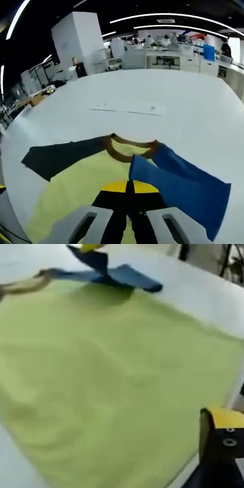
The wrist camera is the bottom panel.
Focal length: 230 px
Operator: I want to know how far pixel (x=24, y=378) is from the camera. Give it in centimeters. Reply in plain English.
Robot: The estimated depth of pixel (x=24, y=378) from the camera is 24.7 cm.
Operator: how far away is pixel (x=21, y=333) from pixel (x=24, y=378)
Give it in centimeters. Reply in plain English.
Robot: The segment joining pixel (x=24, y=378) and pixel (x=21, y=333) has a length of 8.4 cm.
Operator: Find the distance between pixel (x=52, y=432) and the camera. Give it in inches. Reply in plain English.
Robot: Seen from the camera, pixel (x=52, y=432) lies at a depth of 8.3 in.
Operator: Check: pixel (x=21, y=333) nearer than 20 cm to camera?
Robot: No.
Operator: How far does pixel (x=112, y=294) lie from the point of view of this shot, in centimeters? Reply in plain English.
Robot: In camera coordinates, pixel (x=112, y=294) has a depth of 42.6 cm.
